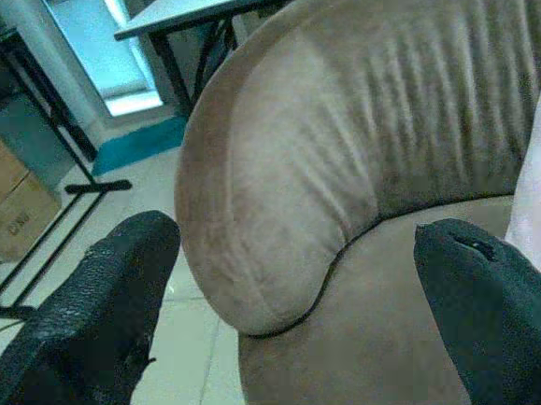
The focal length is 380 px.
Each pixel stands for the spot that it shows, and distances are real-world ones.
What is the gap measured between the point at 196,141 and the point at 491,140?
1.456 ft

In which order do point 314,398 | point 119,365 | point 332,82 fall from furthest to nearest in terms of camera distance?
point 332,82 > point 314,398 > point 119,365

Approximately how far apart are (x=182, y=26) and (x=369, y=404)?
74.5cm

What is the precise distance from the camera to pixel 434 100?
573 millimetres

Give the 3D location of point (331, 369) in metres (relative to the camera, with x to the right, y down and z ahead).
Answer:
(0.080, 0.217, 0.493)

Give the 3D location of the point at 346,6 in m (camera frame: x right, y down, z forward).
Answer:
(0.117, -0.304, 0.588)

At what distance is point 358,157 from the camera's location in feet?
1.991

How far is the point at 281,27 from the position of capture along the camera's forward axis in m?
0.586

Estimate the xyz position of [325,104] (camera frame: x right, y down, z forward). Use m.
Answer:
(0.084, -0.149, 0.577)

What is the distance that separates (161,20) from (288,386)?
0.726 m

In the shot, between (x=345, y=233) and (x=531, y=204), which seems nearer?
(x=531, y=204)

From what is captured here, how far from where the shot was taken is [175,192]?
21.07 inches

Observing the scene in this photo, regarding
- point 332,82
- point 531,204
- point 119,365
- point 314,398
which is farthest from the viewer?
point 332,82

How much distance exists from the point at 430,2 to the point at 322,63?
17.6 cm

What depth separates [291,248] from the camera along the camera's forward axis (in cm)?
55.6

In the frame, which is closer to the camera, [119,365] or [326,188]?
[119,365]

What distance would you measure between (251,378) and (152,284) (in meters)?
0.508

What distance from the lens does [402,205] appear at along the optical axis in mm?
658

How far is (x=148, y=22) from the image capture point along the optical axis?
0.794 m

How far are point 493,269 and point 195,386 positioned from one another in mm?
985

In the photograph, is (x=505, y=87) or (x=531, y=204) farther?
(x=505, y=87)

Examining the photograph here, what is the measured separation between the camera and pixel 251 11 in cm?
79.5

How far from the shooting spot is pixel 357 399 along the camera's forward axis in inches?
17.96
